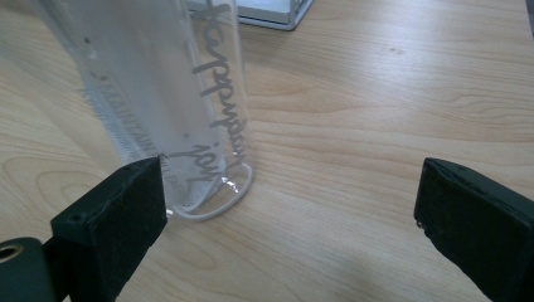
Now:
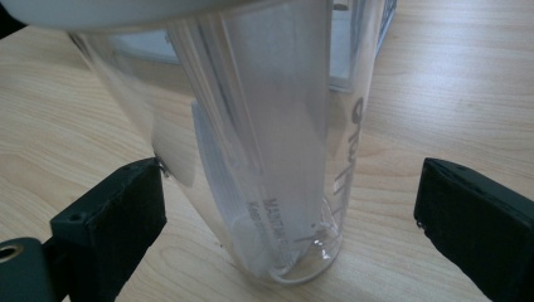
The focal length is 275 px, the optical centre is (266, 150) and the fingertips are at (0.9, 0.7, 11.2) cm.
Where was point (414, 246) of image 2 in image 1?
[325, 175]
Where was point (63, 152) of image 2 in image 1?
out of view
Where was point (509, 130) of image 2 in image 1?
[423, 72]
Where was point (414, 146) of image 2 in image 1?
[335, 85]
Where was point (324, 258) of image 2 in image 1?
[234, 191]
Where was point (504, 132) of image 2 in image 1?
[418, 74]
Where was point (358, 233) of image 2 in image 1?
[269, 164]
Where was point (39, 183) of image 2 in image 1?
out of view
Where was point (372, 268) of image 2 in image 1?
[283, 196]
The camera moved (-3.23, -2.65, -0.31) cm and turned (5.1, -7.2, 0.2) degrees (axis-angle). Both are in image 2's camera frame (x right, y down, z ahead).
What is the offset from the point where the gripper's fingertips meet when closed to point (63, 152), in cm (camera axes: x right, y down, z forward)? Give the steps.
In image 1: out of view, so can't triangulate
Estimated depth ≈ 25.7 cm
Right of the camera ≈ -19.2 cm
Down from the camera ≈ 0.2 cm
Offset = (right, down, depth) - fingertips = (-19.2, 0.2, 25.7) - (0.9, 0.7, 11.2) = (-20.1, -0.5, 14.5) cm
Between the fingers? no
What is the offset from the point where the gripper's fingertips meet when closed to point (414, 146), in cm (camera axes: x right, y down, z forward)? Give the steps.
In image 1: (335, 85)
Lens distortion: small
Without the rotation = (335, 85) rotated by (-5.1, 7.2, -0.2) degrees = (371, 108)
Parallax in x = 371 - 414 = -43 px
Pixels from centre = 371 - 266 = 105 px
Depth = (focal length × move right - pixels from centre × move ahead) / parallax = (275 × (-3.23) - 105 × (-0.31)) / (-43) = (-888.25 - (-32.55)) / (-43) = -855.7 / (-43) = 19.9 cm
Right of the camera = (x - centre x) × depth / focal length = (414 - 266) × 19.9 / 275 = 10.7 cm
Down from the camera = (y - centre y) × depth / focal length = (146 - 150) × 19.9 / 275 = -0.3 cm
Offset = (right, down, depth) - fingertips = (10.7, -0.3, 19.9) - (0.9, 0.7, 11.2) = (9.8, -1.0, 8.7) cm
Between the fingers? no
